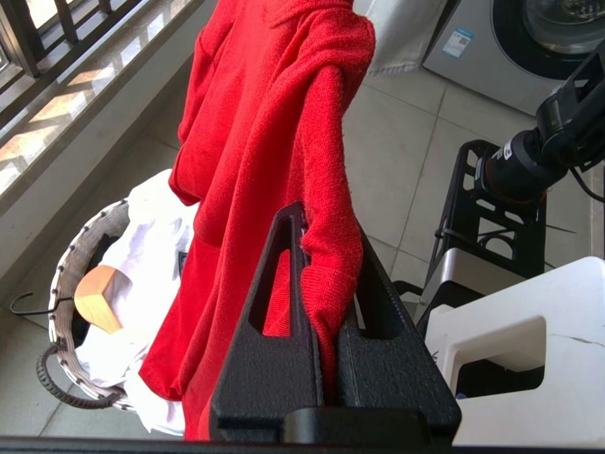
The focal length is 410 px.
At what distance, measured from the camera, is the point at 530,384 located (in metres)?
0.497

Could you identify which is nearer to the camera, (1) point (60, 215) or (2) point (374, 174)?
(1) point (60, 215)

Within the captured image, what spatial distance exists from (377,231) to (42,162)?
89.2 centimetres

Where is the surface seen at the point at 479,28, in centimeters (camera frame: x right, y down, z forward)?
(58.5, -65.5, 139.3)

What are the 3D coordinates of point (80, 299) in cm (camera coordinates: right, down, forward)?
(-36.0, 11.8, 64.0)

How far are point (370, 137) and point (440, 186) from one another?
28.7 centimetres

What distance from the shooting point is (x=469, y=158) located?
0.675 metres

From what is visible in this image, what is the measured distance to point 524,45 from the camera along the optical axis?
1.387m

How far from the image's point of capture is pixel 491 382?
0.508 meters

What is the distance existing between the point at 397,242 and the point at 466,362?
775 millimetres

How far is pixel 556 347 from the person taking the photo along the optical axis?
1.048ft

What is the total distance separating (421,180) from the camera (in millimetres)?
1385

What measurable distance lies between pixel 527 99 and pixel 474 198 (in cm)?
117.6

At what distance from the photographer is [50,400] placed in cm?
84.8

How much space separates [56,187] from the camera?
928mm

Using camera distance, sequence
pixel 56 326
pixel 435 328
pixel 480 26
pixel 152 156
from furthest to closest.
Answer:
pixel 480 26 > pixel 152 156 > pixel 56 326 > pixel 435 328

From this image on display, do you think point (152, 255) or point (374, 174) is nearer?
point (152, 255)
